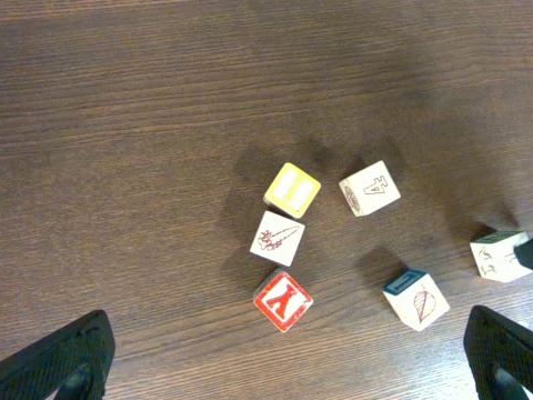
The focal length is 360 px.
Listing the red-bordered cube seen at <282, 299> and the plain pale cube seen at <369, 188> by position from left to right, someone accidentally reversed the order. Which ended up first, the red-bordered cube seen at <282, 299> or the plain pale cube seen at <369, 188>?
the plain pale cube
If a cloth were dragged sideways across the view toward the right, which would be the final one it met, the plain pale cube seen at <369, 188> or the red-bordered cube seen at <282, 299>?
the plain pale cube
